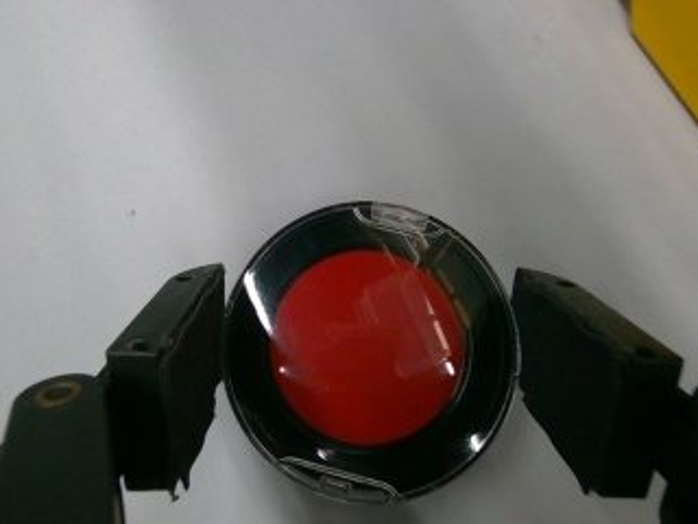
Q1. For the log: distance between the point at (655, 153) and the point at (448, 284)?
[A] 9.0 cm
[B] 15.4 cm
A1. A

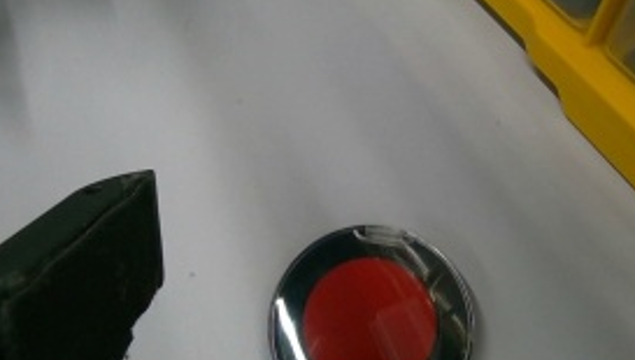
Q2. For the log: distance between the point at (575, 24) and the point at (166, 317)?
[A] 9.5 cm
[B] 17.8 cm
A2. B

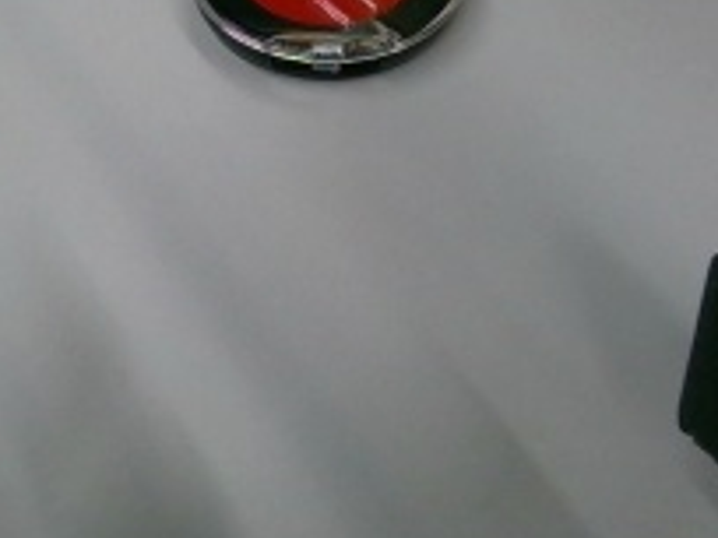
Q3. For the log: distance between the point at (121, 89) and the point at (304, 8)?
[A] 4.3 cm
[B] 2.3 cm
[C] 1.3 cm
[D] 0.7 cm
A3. A

